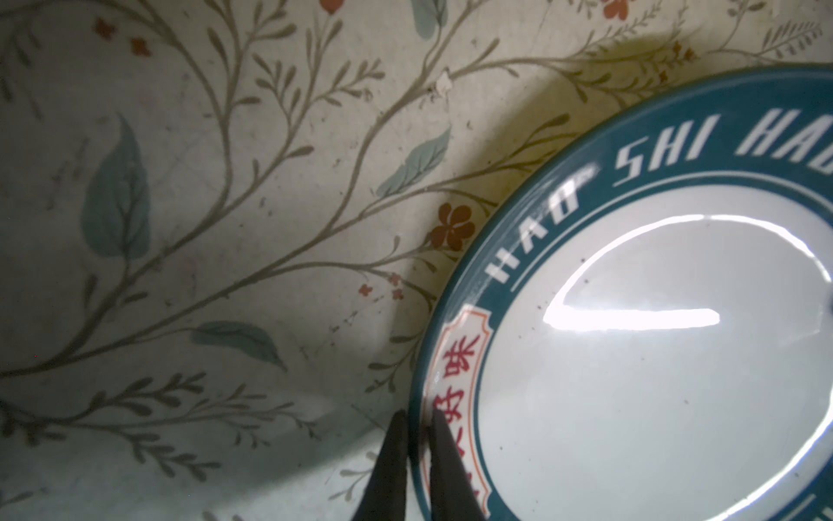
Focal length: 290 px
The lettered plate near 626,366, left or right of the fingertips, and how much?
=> Laterally, the lettered plate near 626,366 lies away from the gripper tips by 0.080 meters right.
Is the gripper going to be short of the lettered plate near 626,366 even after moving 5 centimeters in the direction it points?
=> No
